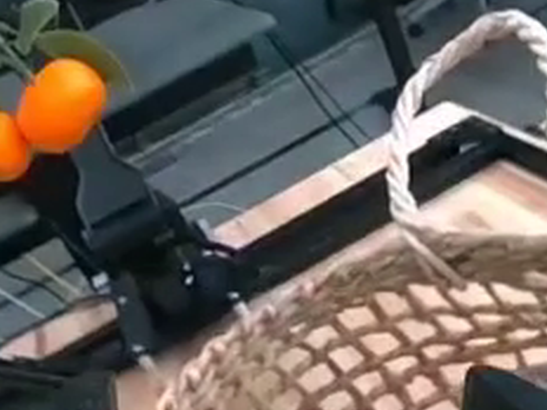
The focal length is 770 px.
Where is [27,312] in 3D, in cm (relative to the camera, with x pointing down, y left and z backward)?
(39.4, 90.3, -273.1)

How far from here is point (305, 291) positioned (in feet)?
1.344

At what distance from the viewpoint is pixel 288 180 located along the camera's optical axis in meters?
2.883

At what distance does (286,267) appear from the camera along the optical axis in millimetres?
769

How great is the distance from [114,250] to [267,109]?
9.359 ft

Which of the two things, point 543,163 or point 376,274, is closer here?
point 376,274

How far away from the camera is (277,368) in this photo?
423 millimetres

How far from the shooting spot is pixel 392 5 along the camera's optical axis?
2736 mm

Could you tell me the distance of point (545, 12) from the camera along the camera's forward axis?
10.472 feet

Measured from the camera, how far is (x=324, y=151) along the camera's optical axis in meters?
2.953

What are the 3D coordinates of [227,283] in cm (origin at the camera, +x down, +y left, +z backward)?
(8.0, 4.7, -76.3)

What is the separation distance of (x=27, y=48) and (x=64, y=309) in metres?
0.579

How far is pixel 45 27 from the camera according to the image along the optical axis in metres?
0.387

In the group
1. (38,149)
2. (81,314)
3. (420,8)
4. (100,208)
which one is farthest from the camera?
(420,8)

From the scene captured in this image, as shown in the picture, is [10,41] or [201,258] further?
[201,258]

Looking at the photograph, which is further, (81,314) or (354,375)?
(81,314)

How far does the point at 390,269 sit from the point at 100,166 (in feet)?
1.246

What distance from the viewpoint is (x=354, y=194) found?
841 mm

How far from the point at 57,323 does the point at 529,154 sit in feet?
1.805

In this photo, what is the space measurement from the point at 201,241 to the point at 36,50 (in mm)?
419

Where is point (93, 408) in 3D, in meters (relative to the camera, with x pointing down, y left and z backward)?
(0.024, 0.021, -0.086)

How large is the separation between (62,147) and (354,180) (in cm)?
56.5

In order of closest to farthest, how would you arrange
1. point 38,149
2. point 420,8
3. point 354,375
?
point 38,149, point 354,375, point 420,8
